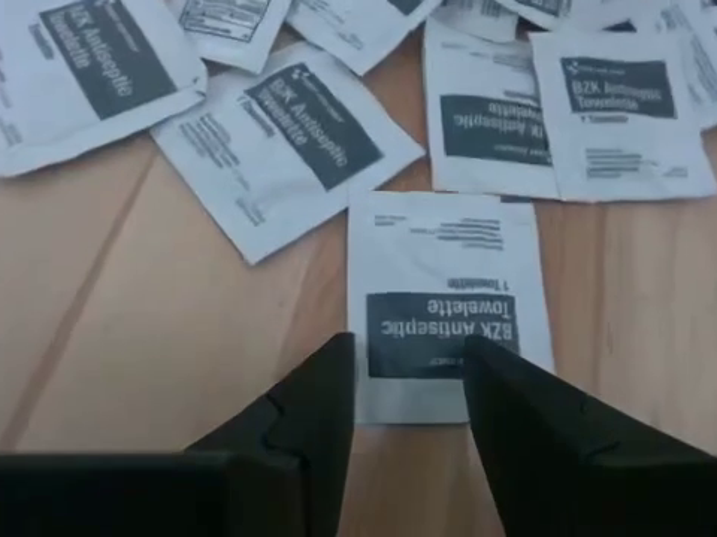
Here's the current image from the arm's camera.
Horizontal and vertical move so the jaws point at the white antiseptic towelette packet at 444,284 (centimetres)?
1.0 cm right and 1.0 cm up.

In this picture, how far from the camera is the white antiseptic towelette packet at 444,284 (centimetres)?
12.1 cm.

